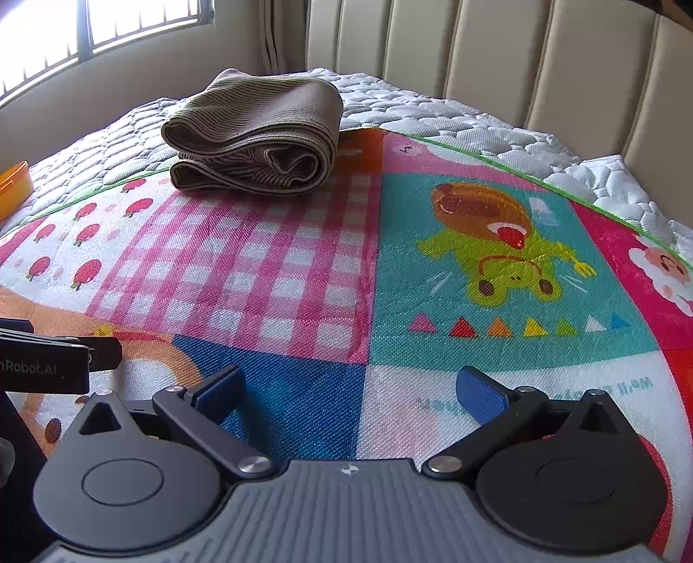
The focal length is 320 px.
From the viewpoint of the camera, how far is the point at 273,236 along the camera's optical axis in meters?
0.218

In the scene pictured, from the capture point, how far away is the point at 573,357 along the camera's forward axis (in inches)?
5.72

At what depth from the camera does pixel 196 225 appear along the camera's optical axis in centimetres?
22.2

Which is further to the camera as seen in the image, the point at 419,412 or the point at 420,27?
the point at 420,27

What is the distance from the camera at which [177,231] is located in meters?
0.217

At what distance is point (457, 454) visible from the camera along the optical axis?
6.0 cm

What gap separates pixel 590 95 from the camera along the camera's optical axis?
330 mm

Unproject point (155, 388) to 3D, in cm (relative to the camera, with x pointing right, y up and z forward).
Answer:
(-9.6, -4.7, 13.4)

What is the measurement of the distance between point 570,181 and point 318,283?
0.357 meters

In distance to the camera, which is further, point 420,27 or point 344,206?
point 420,27

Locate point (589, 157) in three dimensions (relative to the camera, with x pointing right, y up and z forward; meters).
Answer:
(0.390, 0.222, 0.386)

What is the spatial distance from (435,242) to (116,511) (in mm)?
221

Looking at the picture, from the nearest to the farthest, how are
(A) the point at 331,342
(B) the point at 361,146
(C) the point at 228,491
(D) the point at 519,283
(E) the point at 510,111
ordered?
(C) the point at 228,491 < (A) the point at 331,342 < (D) the point at 519,283 < (B) the point at 361,146 < (E) the point at 510,111

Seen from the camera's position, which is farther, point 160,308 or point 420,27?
point 420,27

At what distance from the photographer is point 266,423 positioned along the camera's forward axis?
0.133 m

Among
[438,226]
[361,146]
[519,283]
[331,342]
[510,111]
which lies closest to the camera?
[331,342]

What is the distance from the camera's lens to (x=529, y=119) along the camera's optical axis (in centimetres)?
44.5

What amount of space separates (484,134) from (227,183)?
1.165 feet

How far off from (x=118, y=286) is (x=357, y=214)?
0.599 ft

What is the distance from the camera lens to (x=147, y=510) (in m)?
0.038

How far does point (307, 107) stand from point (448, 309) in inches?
8.15

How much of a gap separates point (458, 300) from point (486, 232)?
7.7 centimetres

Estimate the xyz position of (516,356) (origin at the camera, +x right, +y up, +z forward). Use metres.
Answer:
(0.088, -0.033, 0.152)
